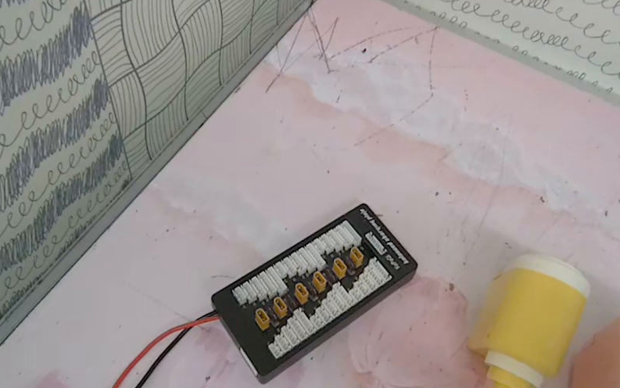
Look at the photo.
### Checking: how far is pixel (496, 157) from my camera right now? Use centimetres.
48.8

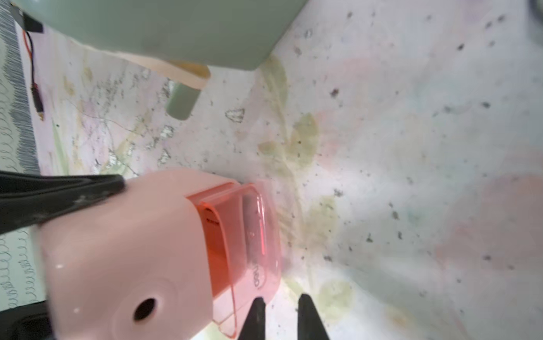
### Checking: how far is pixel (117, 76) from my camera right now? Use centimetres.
22.0

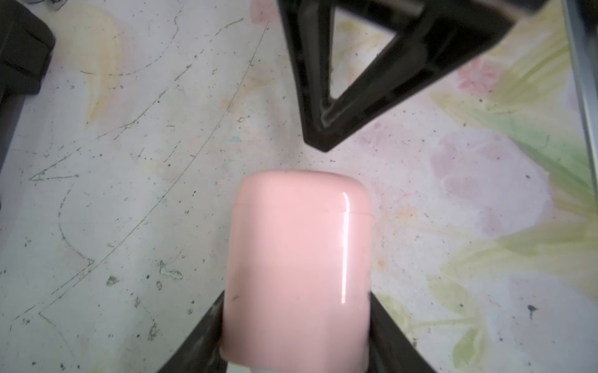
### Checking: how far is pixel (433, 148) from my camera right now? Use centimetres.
15.2

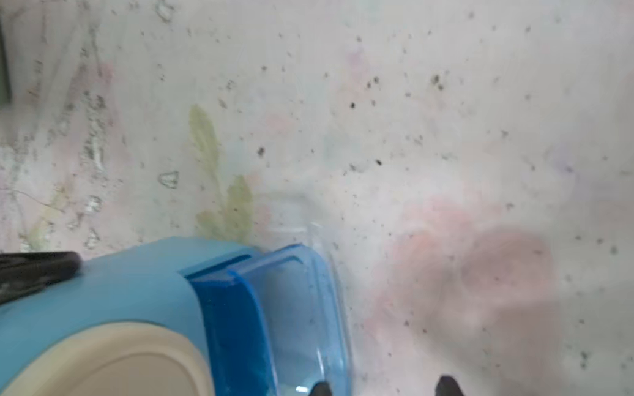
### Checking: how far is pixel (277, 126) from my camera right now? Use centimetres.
13.7

